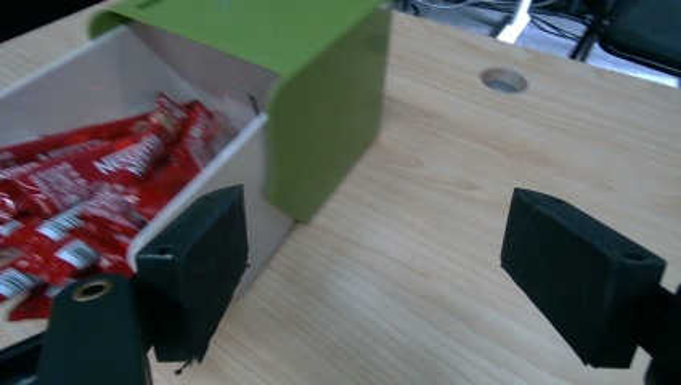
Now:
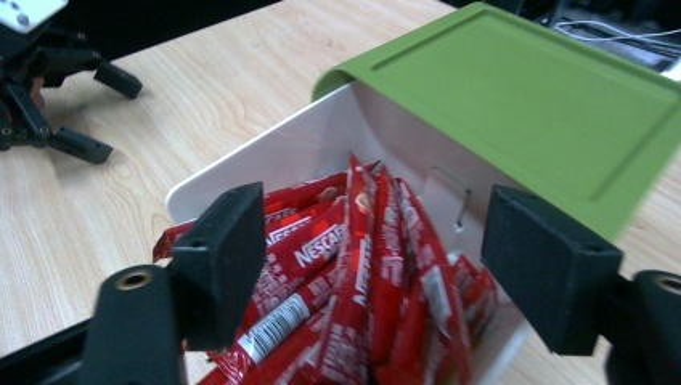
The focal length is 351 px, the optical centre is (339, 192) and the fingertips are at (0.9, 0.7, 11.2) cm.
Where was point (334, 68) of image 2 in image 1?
[105, 10]
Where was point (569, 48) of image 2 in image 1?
out of view
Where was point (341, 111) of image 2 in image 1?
[132, 55]
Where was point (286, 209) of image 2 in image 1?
[95, 140]
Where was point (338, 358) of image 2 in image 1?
[104, 202]
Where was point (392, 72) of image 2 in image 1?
[160, 9]
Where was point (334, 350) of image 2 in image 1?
[103, 199]
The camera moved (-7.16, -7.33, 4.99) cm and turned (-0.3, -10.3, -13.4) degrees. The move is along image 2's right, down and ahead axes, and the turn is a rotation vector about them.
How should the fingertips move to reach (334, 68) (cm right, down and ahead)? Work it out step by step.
Same point in image 1: (105, 10)
Lens distortion: small
Corrected for the turn = (105, 10) rotated by (0.3, 10.3, 13.4) degrees = (229, -15)
Shift in x = 229 - 334 = -105 px
Pixels from centre = 229 - 339 = -110 px
Depth = (focal length * move right - pixels from centre * move ahead) / shift = (351 * (-7.16) - (-110) * 4.99) / (-105) = (-2513.16 - (-548.9)) / (-105) = -1964.26 / (-105) = 18.7 cm
Right of the camera = (x - centre x) * depth / focal length = (334 - 339) * 18.7 / 351 = -0.3 cm
Down from the camera = (y - centre y) * depth / focal length = (68 - 192) * 18.7 / 351 = -6.6 cm
From the fingertips = (right, down, depth) - fingertips = (-0.3, -6.6, 18.7) - (0.9, 0.7, 11.2) = (-1.2, -7.3, 7.5) cm
Between the fingers? no
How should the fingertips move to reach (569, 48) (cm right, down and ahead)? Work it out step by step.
Same point in image 1: out of view, so can't triangulate
Depth: about 20.0 cm
Right of the camera = (x - centre x) * depth / focal length = (569 - 339) * 20.0 / 351 = 13.1 cm
Down from the camera = (y - centre y) * depth / focal length = (48 - 192) * 20.0 / 351 = -8.2 cm
From the fingertips = (right, down, depth) - fingertips = (13.1, -8.2, 20.0) - (0.9, 0.7, 11.2) = (12.2, -8.9, 8.8) cm
Between the fingers? no
